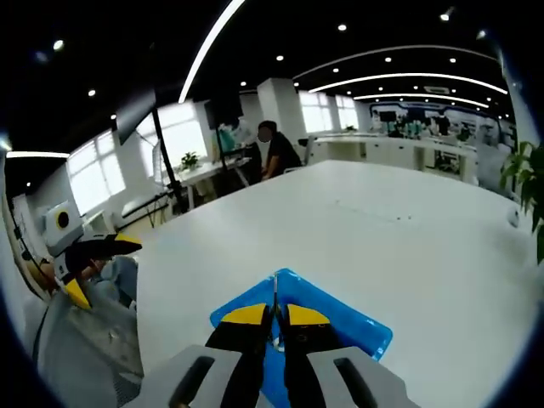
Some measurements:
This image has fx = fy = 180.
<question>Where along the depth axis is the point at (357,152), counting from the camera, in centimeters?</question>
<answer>325.9 centimeters</answer>
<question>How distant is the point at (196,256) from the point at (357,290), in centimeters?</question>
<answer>35.3 centimeters</answer>
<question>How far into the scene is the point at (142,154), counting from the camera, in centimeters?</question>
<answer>305.7 centimeters</answer>
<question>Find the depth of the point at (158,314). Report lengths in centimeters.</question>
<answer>23.9 centimeters</answer>
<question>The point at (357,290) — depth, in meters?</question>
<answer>0.233 meters</answer>
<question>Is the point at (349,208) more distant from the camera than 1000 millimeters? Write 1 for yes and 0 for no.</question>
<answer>0</answer>
